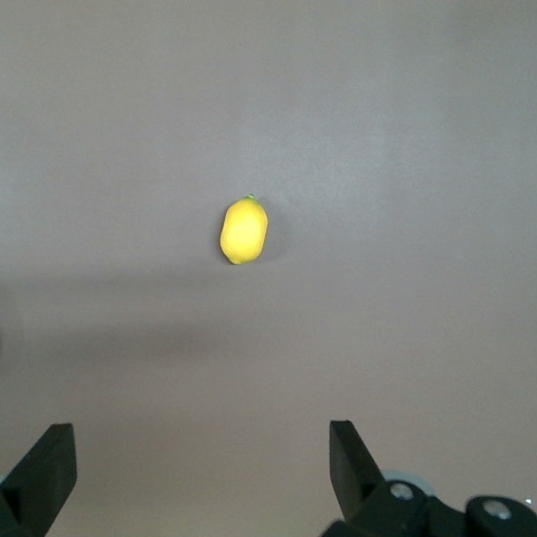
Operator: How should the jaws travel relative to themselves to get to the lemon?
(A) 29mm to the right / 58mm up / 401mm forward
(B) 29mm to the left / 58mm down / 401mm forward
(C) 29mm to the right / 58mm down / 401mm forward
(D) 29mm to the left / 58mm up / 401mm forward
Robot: A
